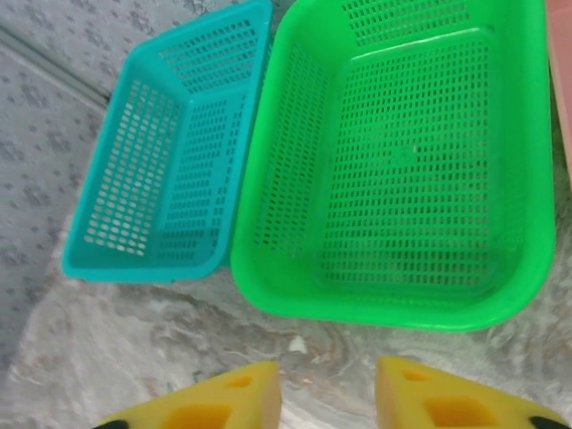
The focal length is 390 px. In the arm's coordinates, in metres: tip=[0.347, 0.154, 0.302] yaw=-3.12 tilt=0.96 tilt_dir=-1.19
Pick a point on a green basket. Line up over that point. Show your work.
Green basket: at (396, 207)
Going straight down, the gripper lands at: (478, 396)
Error right in the picture: about -0.050 m
Error up in the picture: about 0.182 m
Picture right, in the arm's axes = (cos(yaw), sin(yaw)) = (cos(-3.12), sin(-3.12)) = (-1.000, -0.022)
Picture up, in the arm's axes = (-sin(yaw), cos(yaw)) = (0.022, -1.000)
Move = error right * picture right + error up * picture up = -0.050 * (-1.000, -0.022) + 0.182 * (0.022, -1.000) = (0.054, -0.181) m
New position = tip + move = (0.347, 0.154) + (0.054, -0.181) = (0.401, -0.027) m
Length of the move = sqrt(0.054^2 + (-0.181)^2) = 0.189 m
Already lined up (within 0.02 m)? 0.189 >= 0.02, so no
